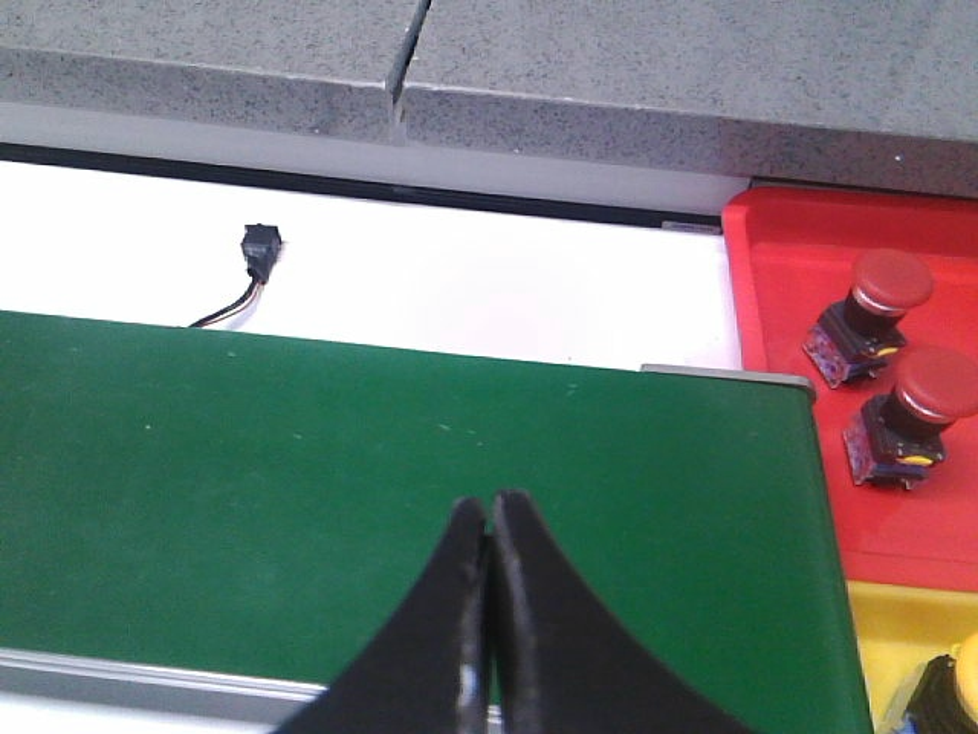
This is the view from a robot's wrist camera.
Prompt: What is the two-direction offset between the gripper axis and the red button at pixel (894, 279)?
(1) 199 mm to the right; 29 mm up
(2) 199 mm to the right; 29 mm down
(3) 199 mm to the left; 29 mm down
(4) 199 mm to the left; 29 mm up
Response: (2)

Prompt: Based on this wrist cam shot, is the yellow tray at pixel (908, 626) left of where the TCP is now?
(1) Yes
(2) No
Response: (2)

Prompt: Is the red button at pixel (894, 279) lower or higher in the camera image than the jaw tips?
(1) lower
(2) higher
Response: (2)

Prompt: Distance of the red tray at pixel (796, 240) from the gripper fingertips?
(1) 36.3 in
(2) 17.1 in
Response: (2)

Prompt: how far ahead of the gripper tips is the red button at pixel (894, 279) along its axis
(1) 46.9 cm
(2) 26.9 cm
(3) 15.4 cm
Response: (2)

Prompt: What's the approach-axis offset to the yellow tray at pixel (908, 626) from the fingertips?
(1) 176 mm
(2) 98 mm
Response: (1)

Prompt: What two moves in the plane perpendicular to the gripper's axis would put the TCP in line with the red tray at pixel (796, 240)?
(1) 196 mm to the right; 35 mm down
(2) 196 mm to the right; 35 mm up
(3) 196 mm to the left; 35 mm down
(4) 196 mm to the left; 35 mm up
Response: (1)

